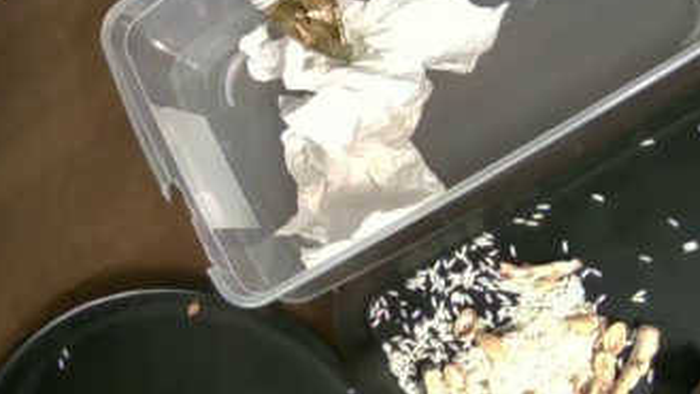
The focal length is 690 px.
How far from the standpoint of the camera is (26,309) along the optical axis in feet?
1.622

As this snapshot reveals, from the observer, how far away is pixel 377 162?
1.319 feet

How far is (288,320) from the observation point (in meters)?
0.435

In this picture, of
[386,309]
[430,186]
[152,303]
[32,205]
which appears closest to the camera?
[430,186]

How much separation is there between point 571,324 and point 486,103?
134mm

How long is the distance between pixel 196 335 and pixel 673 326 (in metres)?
0.282

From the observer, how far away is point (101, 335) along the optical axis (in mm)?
471

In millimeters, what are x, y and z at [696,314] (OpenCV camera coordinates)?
(182, 61, 378)

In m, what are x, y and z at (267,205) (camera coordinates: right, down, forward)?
(-0.053, 0.005, 0.437)

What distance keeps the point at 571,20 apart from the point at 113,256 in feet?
1.101

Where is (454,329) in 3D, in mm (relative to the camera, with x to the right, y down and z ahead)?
(60, 76, 409)

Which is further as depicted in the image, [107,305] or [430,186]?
[107,305]

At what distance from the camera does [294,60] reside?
16.18 inches

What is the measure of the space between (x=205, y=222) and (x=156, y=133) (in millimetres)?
56

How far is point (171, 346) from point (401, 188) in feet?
0.626

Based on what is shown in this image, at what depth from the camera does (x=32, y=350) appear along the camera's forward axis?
1.547 ft

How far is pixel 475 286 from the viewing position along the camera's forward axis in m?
0.409

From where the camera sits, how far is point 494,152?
40.8cm

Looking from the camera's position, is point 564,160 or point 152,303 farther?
point 152,303

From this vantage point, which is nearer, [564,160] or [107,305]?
[564,160]

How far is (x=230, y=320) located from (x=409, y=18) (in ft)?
0.719

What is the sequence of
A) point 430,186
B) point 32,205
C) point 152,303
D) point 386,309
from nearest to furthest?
point 430,186
point 386,309
point 152,303
point 32,205

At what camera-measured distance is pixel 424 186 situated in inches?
15.17
